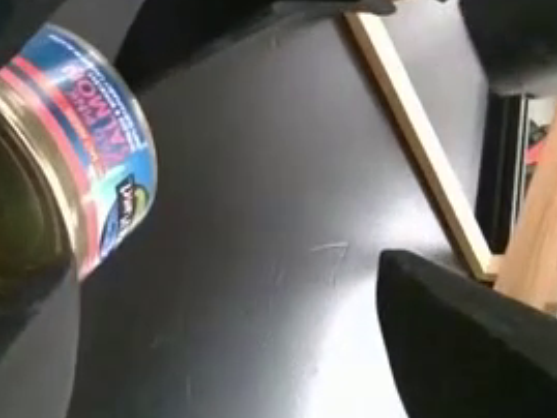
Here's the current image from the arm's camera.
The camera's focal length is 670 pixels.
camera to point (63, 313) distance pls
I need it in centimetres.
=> 9.2 cm
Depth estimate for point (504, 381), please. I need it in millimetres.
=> 79 mm
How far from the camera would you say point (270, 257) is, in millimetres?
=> 362 mm
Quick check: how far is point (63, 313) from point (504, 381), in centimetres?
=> 5.6 cm
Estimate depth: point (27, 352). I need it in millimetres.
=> 76 mm
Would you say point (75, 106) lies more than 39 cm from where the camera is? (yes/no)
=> No
